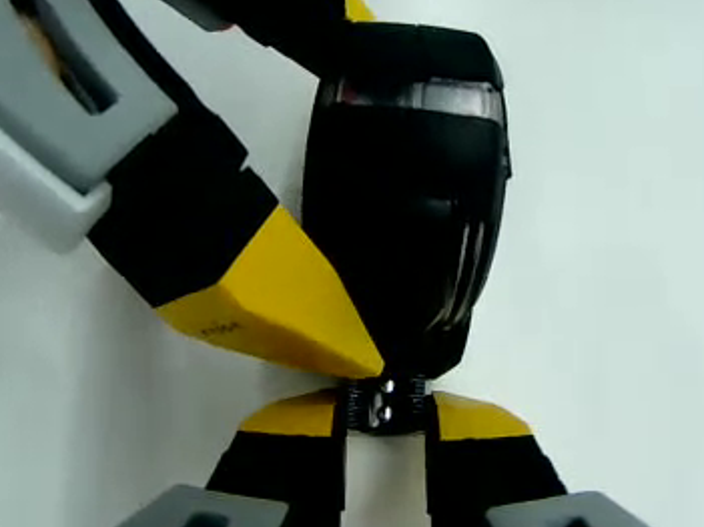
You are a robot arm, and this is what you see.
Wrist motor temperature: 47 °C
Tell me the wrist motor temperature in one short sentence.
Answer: The wrist motor is at 47 °C.
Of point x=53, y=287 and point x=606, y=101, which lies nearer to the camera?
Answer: point x=53, y=287
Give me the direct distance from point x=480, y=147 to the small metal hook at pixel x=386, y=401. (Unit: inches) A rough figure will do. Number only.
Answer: 3
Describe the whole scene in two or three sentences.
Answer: A black rounded object with a clear strip across its upper part is held over a plain pale surface. Yellow-tipped black fingers reach in from the upper left, and two more close around its narrow lower end from the bottom of the view.
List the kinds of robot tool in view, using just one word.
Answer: Grippers
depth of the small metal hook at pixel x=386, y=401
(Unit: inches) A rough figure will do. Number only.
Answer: 5
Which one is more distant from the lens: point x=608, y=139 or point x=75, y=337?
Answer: point x=608, y=139
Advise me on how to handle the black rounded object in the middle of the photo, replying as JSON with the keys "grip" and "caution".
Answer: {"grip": "Hold the black body steady from its sides.", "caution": "Move the narrow end with the shiny metal dots gently, without twisting it."}
